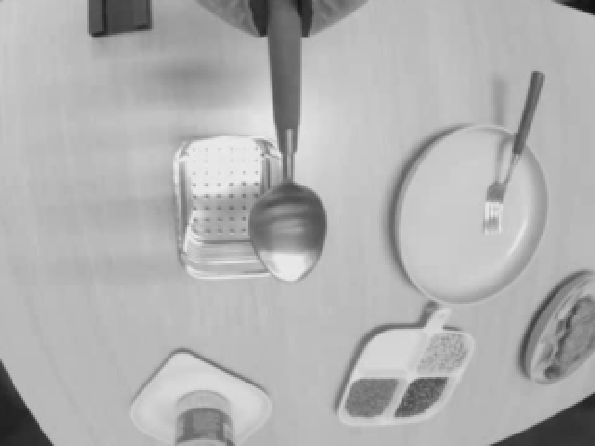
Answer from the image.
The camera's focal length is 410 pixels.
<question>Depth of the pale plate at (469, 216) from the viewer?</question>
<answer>~16 inches</answer>
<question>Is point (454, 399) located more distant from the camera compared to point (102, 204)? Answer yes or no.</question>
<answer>yes</answer>
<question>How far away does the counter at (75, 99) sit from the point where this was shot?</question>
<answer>~12 inches</answer>
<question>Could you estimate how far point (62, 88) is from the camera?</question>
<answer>~11 inches</answer>
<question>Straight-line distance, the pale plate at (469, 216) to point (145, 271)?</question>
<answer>~13 inches</answer>
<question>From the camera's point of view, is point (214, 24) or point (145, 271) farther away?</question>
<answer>point (145, 271)</answer>
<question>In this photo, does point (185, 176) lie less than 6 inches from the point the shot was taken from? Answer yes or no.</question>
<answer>no</answer>
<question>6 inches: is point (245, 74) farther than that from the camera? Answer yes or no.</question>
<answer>yes</answer>
